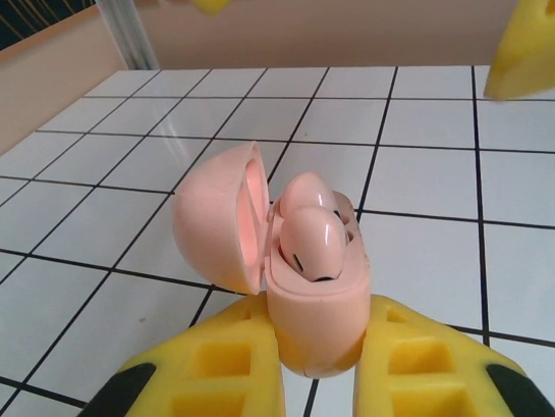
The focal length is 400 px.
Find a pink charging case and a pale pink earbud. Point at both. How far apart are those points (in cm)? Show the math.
Pink charging case: pixel (226, 225), depth ≈ 6.8 cm
Pale pink earbud: pixel (313, 232), depth ≈ 7.2 cm
Difference across the image ≈ 1.5 cm
Depth difference = 7.2 - 6.8 = 0.4 cm
Straight-line distance = √(difference across the image² + depth difference²) = √(1.5² + 0.4²) = 1.6 cm
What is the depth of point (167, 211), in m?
0.398
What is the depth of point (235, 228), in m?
0.067
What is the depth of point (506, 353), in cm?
24.5
